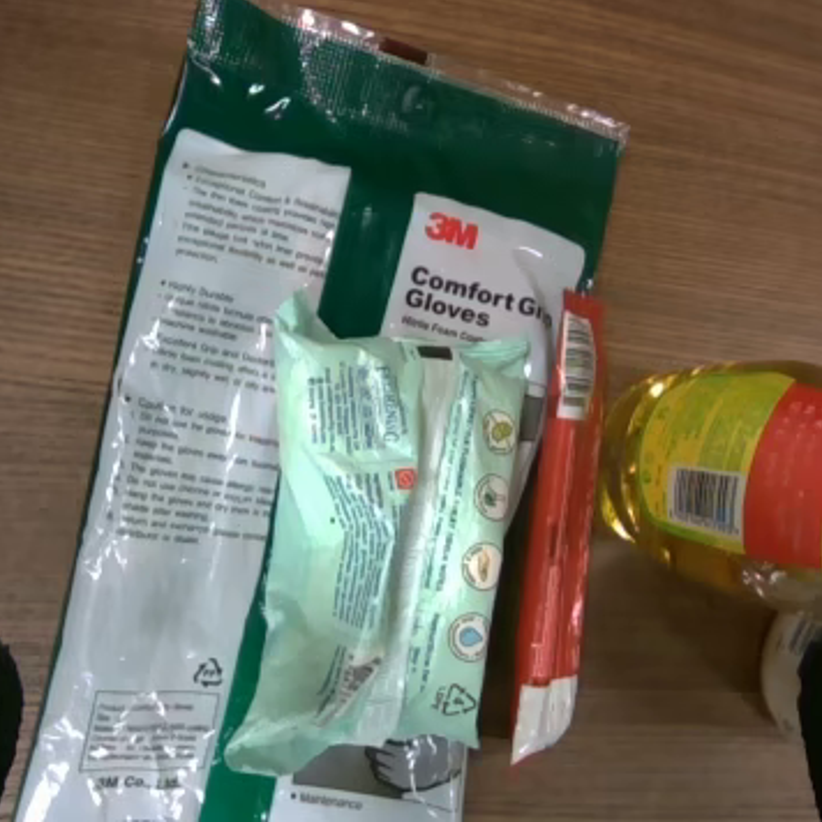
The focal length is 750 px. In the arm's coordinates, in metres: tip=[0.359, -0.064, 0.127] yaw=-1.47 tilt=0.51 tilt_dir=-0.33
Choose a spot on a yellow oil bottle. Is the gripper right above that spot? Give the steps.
Yellow oil bottle: at (804, 490)
Spot straight below the gripper: (316, 540)
Error right in the picture ~ 0.100 m
Error up in the picture ~ 0.017 m
Picture right, in the arm's axes = (cos(yaw), sin(yaw)) = (cos(-1.47), sin(-1.47)) = (0.101, -0.995)
Picture up, in the arm's axes = (-sin(yaw), cos(yaw)) = (0.995, 0.101)
Move = error right * picture right + error up * picture up = 0.100 * (0.101, -0.995) + 0.017 * (0.995, 0.101) = (0.027, -0.098) m
New position = tip + move = (0.359, -0.064) + (0.027, -0.098) = (0.386, -0.162) m
Distance to move = sqrt(0.027**2 + (-0.098)**2) = 0.102 m
Lined up (within 0.02 m)? 0.102 >= 0.02, so no
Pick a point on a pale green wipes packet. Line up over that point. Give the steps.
Pale green wipes packet: at (372, 546)
Spot straight below the gripper: (316, 540)
Error right in the picture ~ 0.013 m
Error up in the picture ~ 0.000 m
Picture right, in the arm's axes = (cos(yaw), sin(yaw)) = (cos(-1.47), sin(-1.47)) = (0.101, -0.995)
Picture up, in the arm's axes = (-sin(yaw), cos(yaw)) = (0.995, 0.101)
Move = error right * picture right + error up * picture up = 0.013 * (0.101, -0.995) + 0.000 * (0.995, 0.101) = (0.001, -0.013) m
New position = tip + move = (0.359, -0.064) + (0.001, -0.013) = (0.360, -0.077) m
Distance to move = sqrt(0.001**2 + (-0.013)**2) = 0.013 m
Lined up before moving (within 0.02 m)? 0.013 < 0.02, so yes
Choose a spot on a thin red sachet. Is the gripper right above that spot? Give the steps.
Thin red sachet: at (550, 546)
Spot straight below the gripper: (316, 540)
Error right in the picture ~ 0.074 m
Error up in the picture ~ -0.007 m
Picture right, in the arm's axes = (cos(yaw), sin(yaw)) = (cos(-1.47), sin(-1.47)) = (0.101, -0.995)
Picture up, in the arm's axes = (-sin(yaw), cos(yaw)) = (0.995, 0.101)
Move = error right * picture right + error up * picture up = 0.074 * (0.101, -0.995) + (-0.007) * (0.995, 0.101) = (0.001, -0.074) m
New position = tip + move = (0.359, -0.064) + (0.001, -0.074) = (0.360, -0.138) m
Distance to move = sqrt(0.001**2 + (-0.074)**2) = 0.074 m
Lined up (within 0.02 m)? 0.074 >= 0.02, so no
